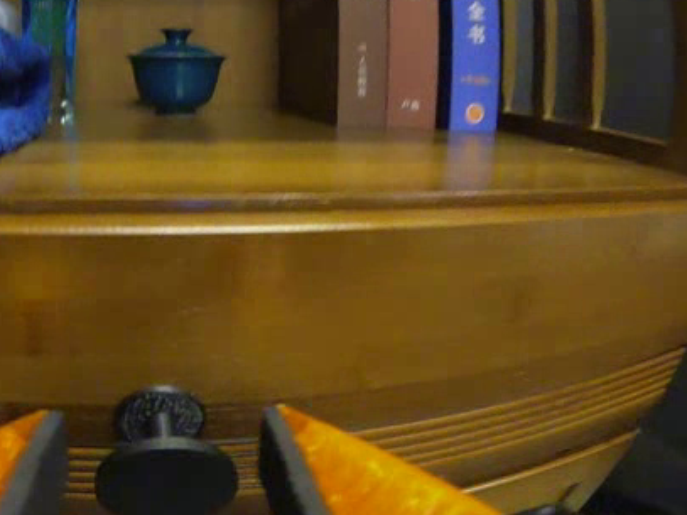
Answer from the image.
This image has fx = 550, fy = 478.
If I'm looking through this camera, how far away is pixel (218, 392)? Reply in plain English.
6.1 inches from the camera.

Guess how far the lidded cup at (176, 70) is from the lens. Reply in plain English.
Looks like 13.4 inches.

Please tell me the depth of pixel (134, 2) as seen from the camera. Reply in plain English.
About 16.0 inches.

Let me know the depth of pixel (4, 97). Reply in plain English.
It's 8.4 inches away.

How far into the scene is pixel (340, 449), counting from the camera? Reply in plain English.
Approximately 4.9 inches.

